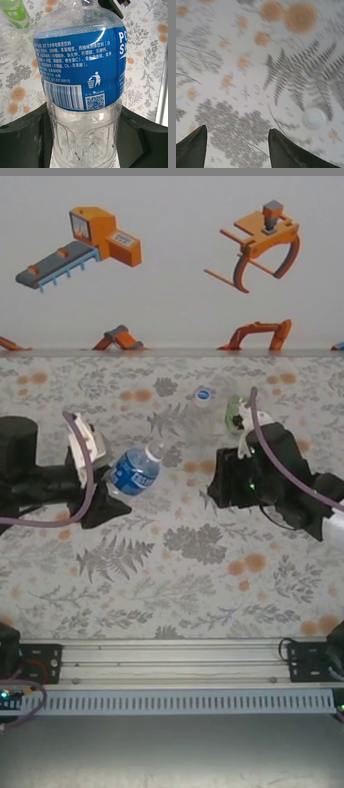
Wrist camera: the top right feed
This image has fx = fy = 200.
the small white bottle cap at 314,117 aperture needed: 3 cm
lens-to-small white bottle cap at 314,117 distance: 27 cm
